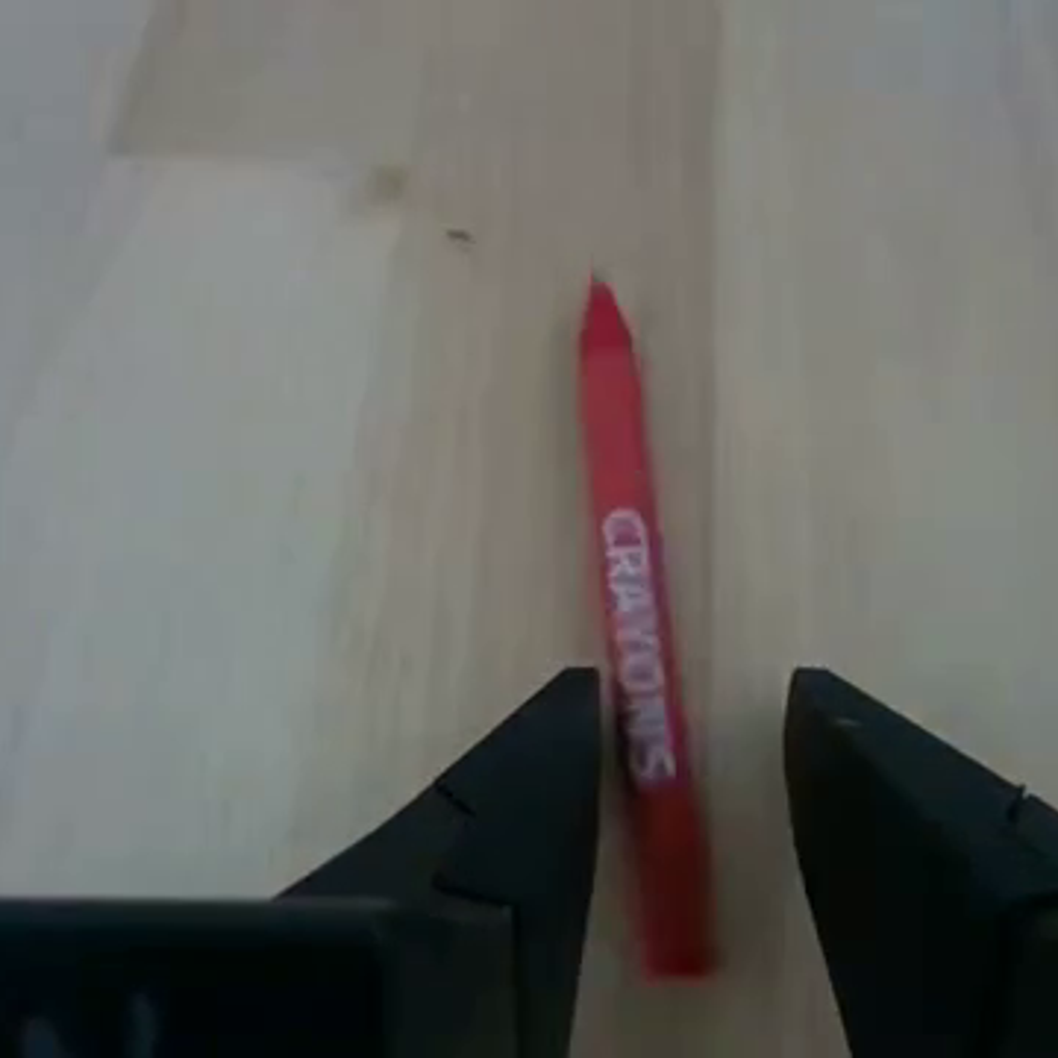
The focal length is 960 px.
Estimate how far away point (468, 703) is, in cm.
11.5
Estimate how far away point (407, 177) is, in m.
0.14
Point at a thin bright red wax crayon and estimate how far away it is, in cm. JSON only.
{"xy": [648, 715], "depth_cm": 10.9}
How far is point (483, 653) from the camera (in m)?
0.12
